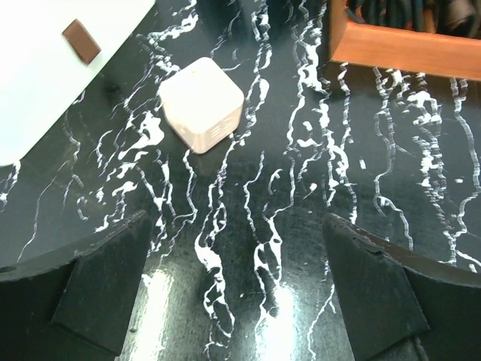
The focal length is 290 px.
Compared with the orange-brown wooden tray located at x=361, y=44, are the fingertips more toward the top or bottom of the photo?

bottom

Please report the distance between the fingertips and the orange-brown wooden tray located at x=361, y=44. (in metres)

0.272 meters

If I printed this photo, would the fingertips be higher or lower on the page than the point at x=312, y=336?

higher

